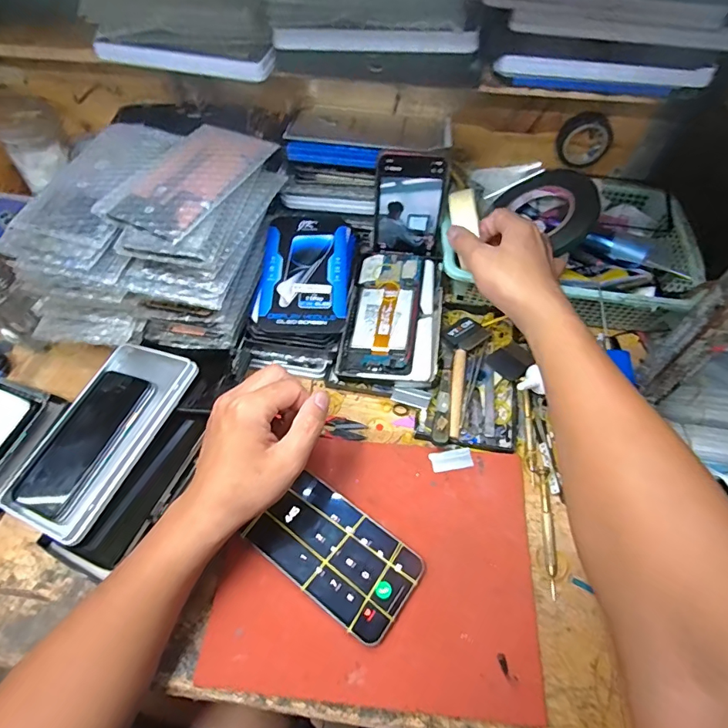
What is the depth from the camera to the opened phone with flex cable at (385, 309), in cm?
49.7
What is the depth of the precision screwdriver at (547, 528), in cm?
39.1
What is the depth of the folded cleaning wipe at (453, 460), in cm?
43.0
